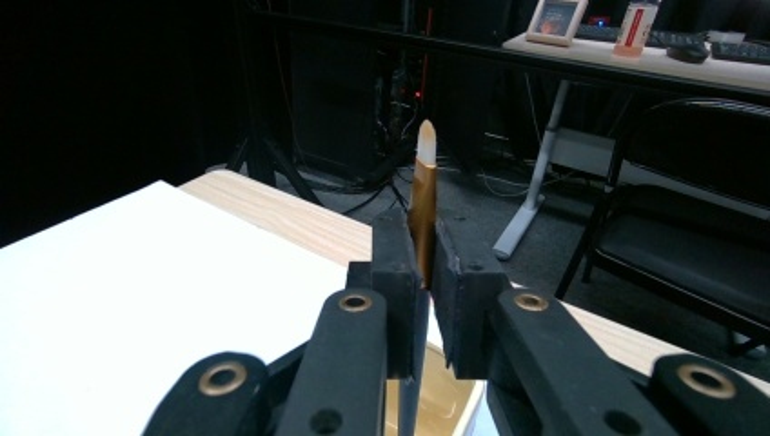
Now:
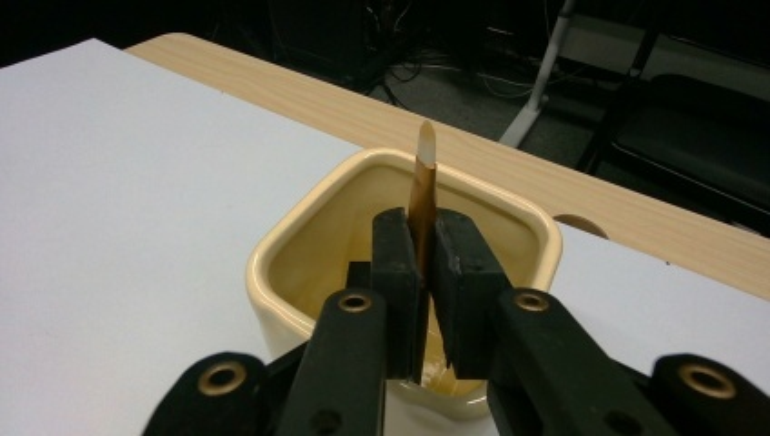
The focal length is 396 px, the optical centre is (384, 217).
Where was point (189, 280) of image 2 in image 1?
hidden
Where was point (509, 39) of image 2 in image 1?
[505, 143]
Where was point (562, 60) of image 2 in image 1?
[553, 165]
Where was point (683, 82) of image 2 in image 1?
[657, 193]
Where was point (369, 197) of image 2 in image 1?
hidden
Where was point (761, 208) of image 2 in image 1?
[737, 312]
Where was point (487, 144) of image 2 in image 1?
hidden
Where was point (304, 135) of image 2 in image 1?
[322, 266]
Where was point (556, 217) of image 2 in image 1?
hidden
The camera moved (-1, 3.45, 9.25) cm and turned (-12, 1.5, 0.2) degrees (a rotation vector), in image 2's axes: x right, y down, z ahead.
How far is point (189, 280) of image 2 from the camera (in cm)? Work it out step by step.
Match in image 1: hidden, so can't triangulate
Depth ≈ 23.7 cm
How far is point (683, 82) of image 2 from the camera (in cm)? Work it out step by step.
Match in image 1: (657, 193)
Lens distortion: small
Corrected for the turn = (657, 193) rotated by (12, -1.5, -0.2) degrees = (651, 108)
Shift in x = 651 - 683 = -32 px
Pixels from centre = 651 - 384 = 267 px
Depth = (focal length · move right - pixels from centre · move ahead) / shift = (396 · (-1) - 267 · 9.25) / (-32) = (-396 - 2469.75) / (-32) = -2865.75 / (-32) = 89.6 cm
